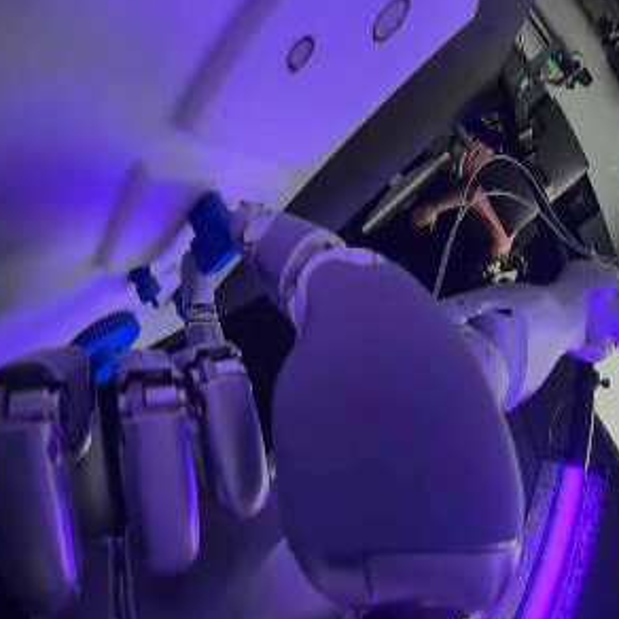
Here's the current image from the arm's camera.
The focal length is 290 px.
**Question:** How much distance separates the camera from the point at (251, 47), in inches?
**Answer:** 2.8 in or so.

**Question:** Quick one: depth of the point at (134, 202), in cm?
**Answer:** 9.3 cm.

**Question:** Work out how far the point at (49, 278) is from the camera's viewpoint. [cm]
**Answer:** About 8.4 cm from the camera.

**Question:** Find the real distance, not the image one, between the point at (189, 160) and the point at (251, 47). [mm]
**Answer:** Best guess: 44 mm.

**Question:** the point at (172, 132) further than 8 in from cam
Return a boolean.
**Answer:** false

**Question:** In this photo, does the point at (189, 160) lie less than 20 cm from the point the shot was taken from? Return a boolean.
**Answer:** true

